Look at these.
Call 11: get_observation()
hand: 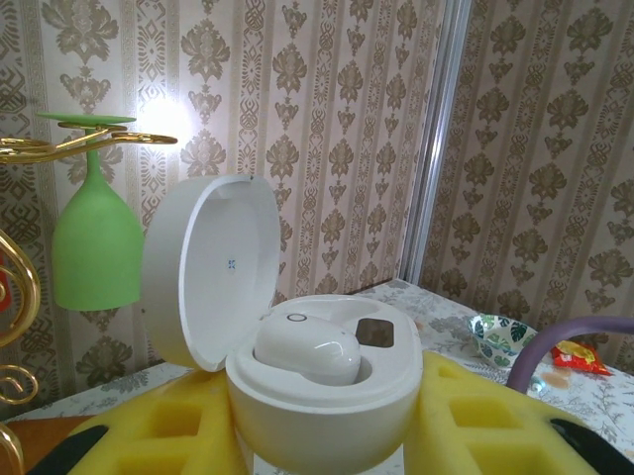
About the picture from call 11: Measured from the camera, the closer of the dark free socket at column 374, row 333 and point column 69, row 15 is the dark free socket at column 374, row 333.
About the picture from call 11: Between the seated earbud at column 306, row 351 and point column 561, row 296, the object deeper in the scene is point column 561, row 296.
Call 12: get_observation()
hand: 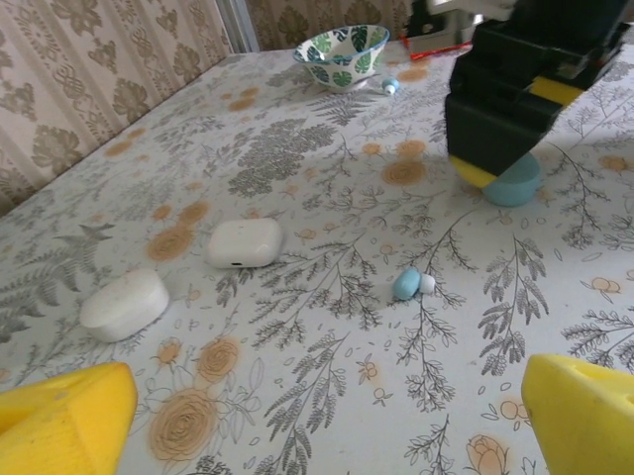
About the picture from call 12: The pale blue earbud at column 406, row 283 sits 10 inches from the camera.
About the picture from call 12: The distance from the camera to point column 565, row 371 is 3 inches.
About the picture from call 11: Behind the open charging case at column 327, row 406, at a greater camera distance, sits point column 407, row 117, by 31 inches.
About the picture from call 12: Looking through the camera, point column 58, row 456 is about 3 inches away.
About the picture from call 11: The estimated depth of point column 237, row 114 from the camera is 22 inches.
